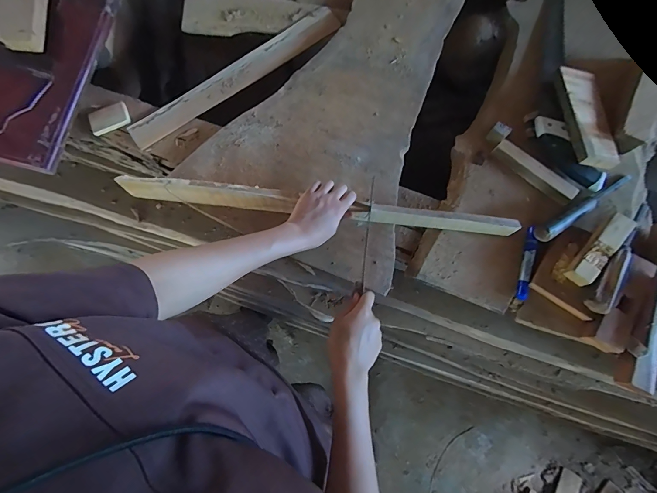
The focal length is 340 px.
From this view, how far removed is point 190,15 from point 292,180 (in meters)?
0.454

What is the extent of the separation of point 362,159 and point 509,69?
37.1 centimetres

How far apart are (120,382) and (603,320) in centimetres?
66.3

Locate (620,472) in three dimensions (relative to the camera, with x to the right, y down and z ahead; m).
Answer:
(1.129, 0.875, 1.328)

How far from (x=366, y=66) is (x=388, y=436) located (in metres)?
1.255

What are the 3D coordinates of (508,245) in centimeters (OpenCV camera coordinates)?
(32.0, -0.1, 61.0)

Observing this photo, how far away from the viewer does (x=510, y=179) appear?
0.655m

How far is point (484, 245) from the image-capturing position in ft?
2.022

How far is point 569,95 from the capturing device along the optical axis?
649 millimetres

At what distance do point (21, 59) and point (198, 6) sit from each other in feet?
1.193

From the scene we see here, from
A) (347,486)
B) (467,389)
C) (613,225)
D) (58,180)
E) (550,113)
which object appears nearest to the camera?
(347,486)

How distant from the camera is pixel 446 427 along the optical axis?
131.1cm

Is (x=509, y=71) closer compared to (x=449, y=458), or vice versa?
(x=509, y=71)

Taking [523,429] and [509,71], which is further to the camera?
[523,429]

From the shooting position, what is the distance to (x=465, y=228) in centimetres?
60.3

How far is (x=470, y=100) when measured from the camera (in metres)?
0.861

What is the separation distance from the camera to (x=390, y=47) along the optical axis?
711mm

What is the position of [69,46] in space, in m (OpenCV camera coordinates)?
(-0.524, -0.405, 0.694)

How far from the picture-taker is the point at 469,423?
4.308ft

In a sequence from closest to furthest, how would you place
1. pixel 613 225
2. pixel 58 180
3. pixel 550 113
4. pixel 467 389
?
pixel 613 225 → pixel 550 113 → pixel 58 180 → pixel 467 389

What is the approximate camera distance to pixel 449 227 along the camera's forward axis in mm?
613

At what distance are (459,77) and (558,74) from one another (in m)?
0.217

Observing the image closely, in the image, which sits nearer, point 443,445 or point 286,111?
point 286,111
